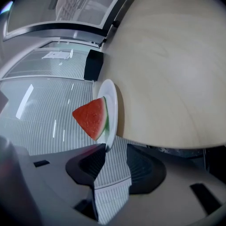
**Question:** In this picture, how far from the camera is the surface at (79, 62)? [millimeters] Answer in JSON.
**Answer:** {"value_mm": 877}

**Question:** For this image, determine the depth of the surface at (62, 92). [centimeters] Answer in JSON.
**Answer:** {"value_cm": 58.8}

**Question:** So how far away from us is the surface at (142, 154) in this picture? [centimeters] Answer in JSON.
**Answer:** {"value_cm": 6.1}

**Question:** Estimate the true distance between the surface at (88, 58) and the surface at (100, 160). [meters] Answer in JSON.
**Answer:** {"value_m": 0.331}

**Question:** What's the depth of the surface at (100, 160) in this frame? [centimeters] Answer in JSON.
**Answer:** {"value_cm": 8.6}

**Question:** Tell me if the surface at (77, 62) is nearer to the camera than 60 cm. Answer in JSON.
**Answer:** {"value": false}

